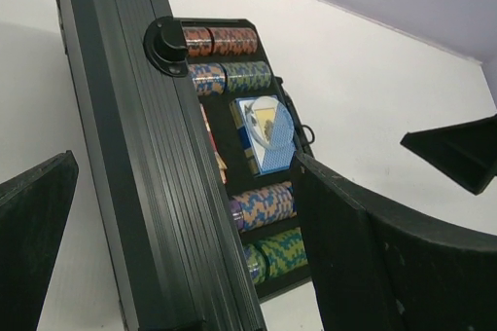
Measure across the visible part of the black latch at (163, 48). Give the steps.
Actual size: about 1.9 cm
Edge pixels: (146, 53), (185, 44)
Size in the image = sqrt((185 - 146)^2 + (53 - 44)^2) = 40 px
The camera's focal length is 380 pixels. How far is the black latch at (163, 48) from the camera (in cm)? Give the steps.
Distance = focal length * actual size / size in the image = 380 * 1.9 / 40 = 18.1 cm
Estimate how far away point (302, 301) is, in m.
0.447
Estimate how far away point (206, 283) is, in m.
0.150
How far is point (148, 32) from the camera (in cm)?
18.4
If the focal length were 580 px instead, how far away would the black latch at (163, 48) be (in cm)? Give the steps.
Distance = focal length * actual size / size in the image = 580 * 1.9 / 40 = 27.6 cm
